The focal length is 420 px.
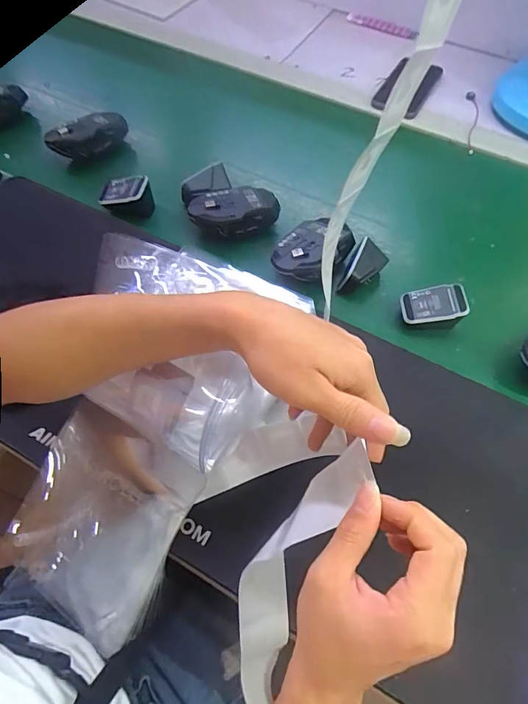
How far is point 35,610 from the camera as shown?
1.541 feet

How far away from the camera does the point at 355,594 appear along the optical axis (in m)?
0.24

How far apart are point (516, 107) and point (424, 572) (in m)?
0.71

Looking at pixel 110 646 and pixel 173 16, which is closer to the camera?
pixel 110 646

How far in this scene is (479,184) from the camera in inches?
25.69

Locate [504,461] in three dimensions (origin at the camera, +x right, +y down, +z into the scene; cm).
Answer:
(23.8, 10.9, 41.5)

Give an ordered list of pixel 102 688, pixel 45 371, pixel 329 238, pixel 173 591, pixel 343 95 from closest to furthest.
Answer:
pixel 329 238, pixel 45 371, pixel 102 688, pixel 173 591, pixel 343 95

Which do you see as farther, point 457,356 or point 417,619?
point 457,356

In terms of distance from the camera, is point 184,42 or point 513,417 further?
point 184,42

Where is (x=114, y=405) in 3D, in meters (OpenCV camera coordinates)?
(-0.132, 0.047, 0.369)

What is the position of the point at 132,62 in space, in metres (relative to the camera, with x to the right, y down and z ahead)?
(-0.290, -0.642, 0.930)

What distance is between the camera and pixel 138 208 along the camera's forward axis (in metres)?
0.58

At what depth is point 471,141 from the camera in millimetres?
643

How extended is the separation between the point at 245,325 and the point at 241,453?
17.2 cm

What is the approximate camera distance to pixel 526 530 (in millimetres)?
393

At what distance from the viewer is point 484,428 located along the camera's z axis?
1.391ft

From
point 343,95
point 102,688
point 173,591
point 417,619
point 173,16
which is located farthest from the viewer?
point 173,16

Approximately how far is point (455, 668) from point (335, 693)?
0.18 metres

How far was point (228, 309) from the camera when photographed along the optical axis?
270mm

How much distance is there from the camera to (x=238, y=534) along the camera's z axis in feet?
1.31

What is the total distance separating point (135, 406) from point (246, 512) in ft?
0.50

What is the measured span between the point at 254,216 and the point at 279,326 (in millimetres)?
318

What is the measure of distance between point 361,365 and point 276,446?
162 mm
